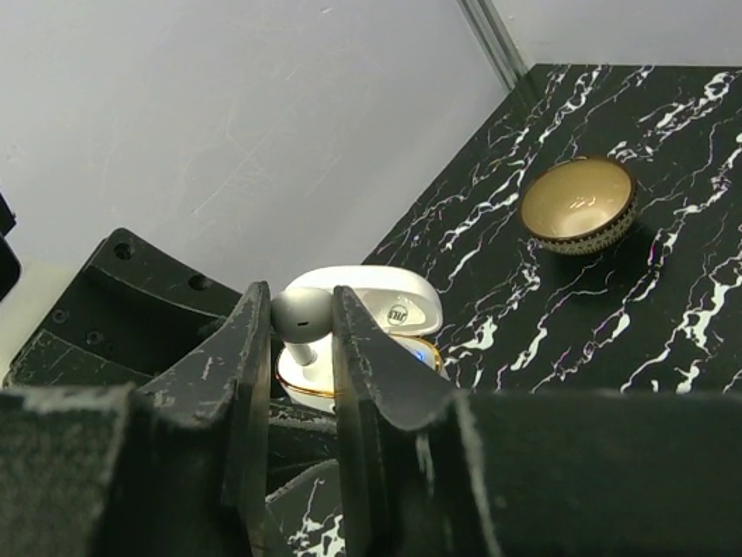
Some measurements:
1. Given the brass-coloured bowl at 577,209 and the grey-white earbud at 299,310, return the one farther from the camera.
The brass-coloured bowl.
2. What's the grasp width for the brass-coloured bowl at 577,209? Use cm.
About 11 cm.
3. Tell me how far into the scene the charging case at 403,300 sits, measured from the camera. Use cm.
About 16 cm.
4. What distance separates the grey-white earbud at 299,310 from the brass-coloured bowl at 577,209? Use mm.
About 516 mm.
